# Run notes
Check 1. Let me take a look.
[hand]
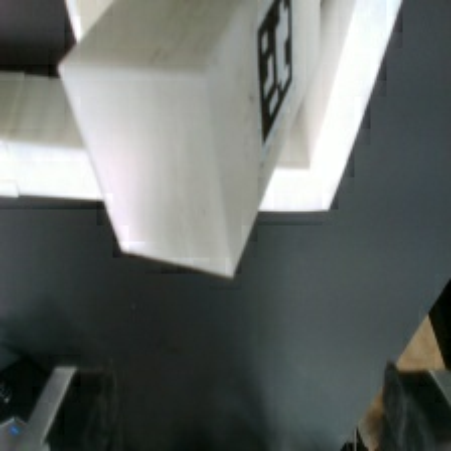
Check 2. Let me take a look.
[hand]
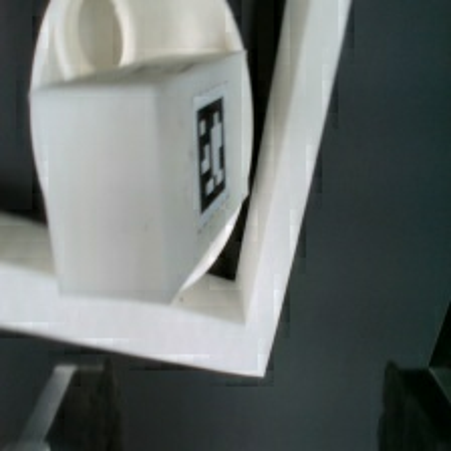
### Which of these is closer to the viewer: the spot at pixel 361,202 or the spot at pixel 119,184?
The spot at pixel 119,184.

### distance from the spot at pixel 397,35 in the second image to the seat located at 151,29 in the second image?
148 mm.

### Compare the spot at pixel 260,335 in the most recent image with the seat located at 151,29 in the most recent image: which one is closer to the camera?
The seat located at 151,29 in the most recent image.

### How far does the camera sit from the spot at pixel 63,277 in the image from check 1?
239 mm.

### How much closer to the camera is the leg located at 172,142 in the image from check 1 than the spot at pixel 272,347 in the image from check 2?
162 mm.

